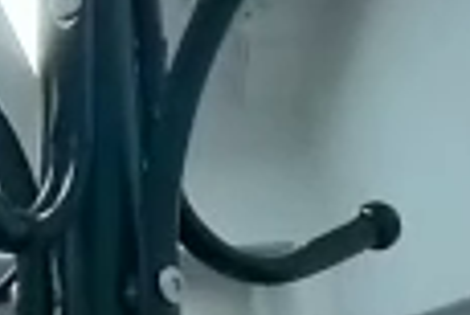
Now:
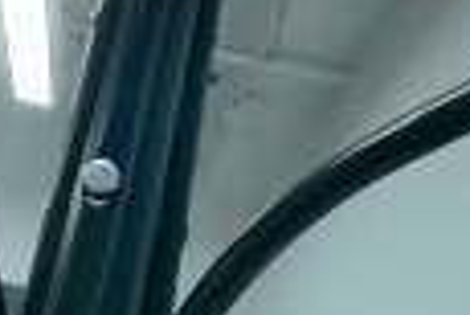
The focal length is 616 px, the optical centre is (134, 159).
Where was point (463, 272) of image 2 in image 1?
out of view
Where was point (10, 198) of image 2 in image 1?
hidden
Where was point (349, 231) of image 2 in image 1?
[393, 103]
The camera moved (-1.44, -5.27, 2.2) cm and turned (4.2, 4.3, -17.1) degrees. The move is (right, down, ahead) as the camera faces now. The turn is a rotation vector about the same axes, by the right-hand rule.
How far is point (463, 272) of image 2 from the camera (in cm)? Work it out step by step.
Same point in image 1: out of view, so can't triangulate
Depth ~ 146.0 cm
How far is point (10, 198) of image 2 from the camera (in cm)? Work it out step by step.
Same point in image 1: hidden, so can't triangulate
Depth ~ 399.2 cm
